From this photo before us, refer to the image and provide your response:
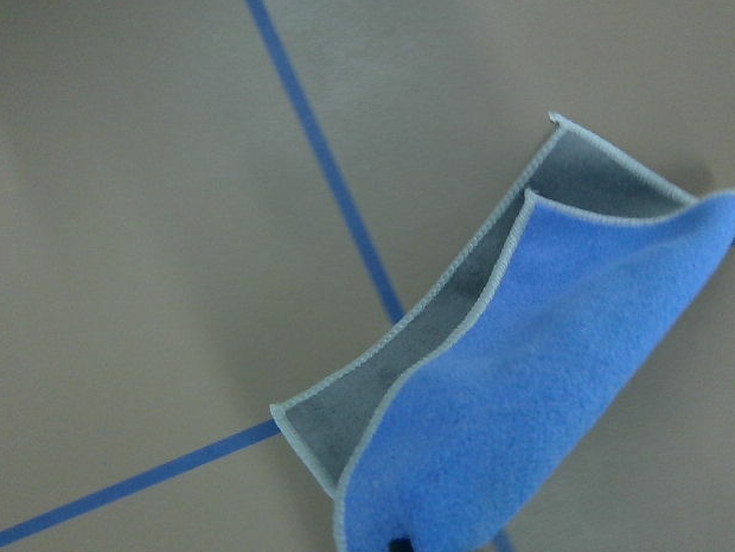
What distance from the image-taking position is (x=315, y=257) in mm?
330

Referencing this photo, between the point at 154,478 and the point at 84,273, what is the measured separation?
0.457 ft

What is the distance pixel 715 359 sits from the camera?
0.971 feet

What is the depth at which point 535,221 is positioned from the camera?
0.995ft

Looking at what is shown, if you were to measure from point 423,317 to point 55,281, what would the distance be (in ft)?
0.79

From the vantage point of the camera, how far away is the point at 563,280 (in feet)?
0.94

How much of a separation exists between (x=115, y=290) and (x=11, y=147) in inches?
4.69

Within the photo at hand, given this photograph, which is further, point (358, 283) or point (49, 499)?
point (49, 499)

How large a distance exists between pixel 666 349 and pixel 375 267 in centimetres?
16.8

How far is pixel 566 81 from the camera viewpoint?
303 millimetres

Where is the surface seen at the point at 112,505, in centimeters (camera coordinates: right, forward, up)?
(-16.6, 35.8, -14.9)

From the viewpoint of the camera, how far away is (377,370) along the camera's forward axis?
32.3cm

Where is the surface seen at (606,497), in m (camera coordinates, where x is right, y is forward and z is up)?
(0.134, 0.307, -0.125)

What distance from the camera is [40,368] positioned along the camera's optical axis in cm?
36.4

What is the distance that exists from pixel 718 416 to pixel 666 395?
29 millimetres

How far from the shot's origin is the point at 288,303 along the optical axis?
0.33 metres

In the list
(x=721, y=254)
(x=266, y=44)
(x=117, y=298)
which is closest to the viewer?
(x=721, y=254)

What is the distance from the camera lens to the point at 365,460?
212mm

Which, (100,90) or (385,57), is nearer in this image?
(385,57)

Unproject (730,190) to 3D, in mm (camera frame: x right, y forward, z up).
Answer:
(194, 289, 46)

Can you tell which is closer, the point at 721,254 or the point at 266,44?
the point at 721,254

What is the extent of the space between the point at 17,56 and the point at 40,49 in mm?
18

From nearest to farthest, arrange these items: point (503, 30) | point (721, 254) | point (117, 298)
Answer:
point (721, 254) → point (503, 30) → point (117, 298)
